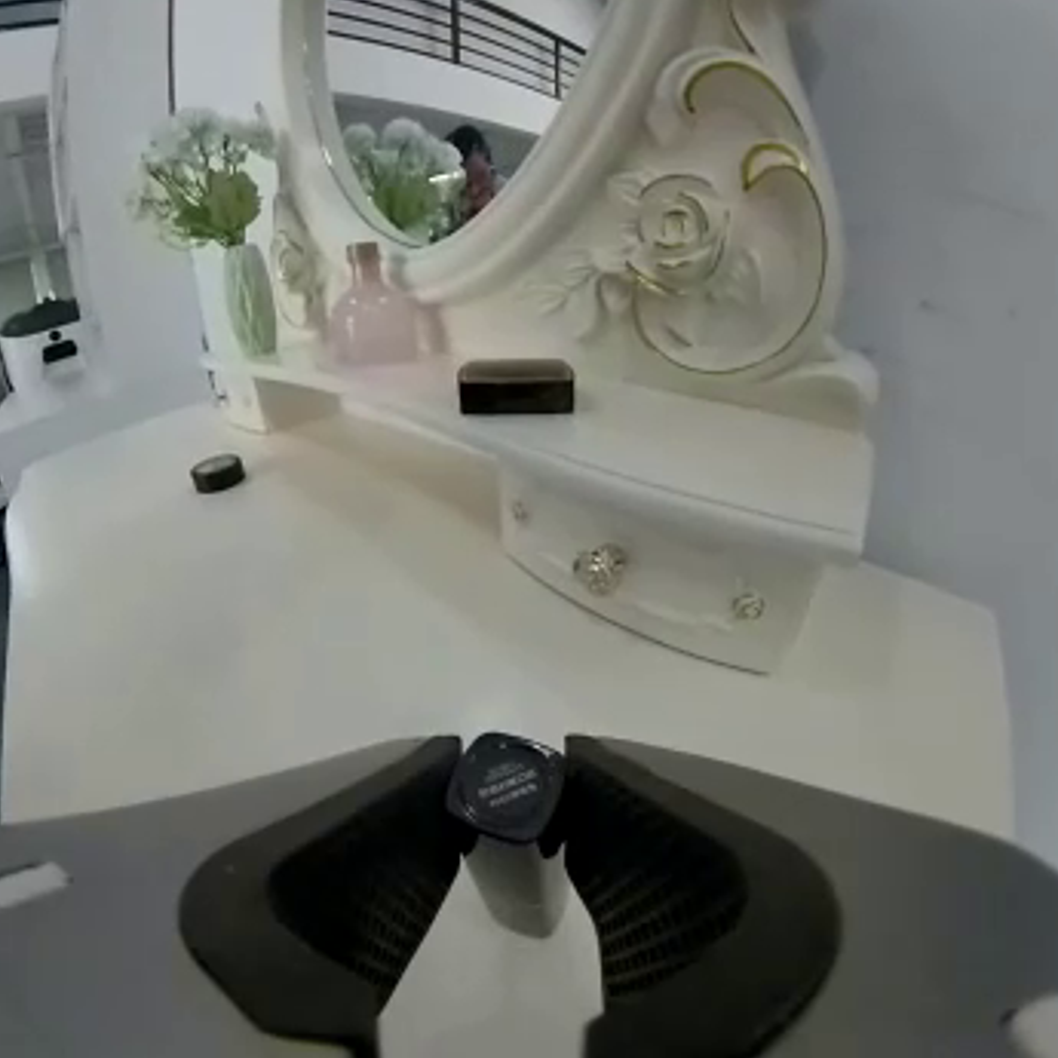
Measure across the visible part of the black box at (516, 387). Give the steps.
Real size ≈ 6.4 cm
Edges: (458, 387), (575, 387)
Apparent size = 575 − 458 = 117 px
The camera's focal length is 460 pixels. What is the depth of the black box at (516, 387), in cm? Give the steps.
Depth = focal length × real size ÷ apparent size = 460 × 6.4 ÷ 117 = 25.2 cm
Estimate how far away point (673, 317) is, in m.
0.266
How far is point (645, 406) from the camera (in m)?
0.266
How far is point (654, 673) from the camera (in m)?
0.212
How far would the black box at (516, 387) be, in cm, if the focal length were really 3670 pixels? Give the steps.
Depth = focal length × real size ÷ apparent size = 3670 × 6.4 ÷ 117 = 200.8 cm
